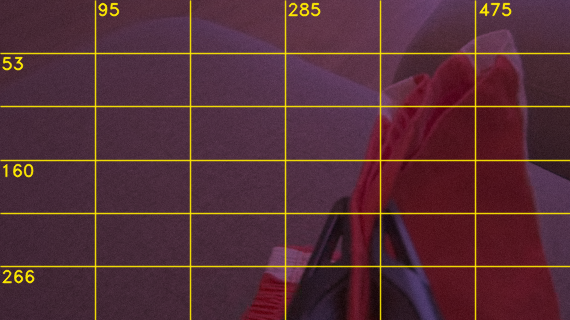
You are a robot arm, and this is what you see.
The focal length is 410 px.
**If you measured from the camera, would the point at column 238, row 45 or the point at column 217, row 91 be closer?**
point at column 217, row 91

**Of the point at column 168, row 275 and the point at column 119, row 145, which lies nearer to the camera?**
point at column 168, row 275

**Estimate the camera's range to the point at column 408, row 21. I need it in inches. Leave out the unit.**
46.0

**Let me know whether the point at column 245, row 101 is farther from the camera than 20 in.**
Nope

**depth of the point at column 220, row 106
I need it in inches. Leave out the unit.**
16.6

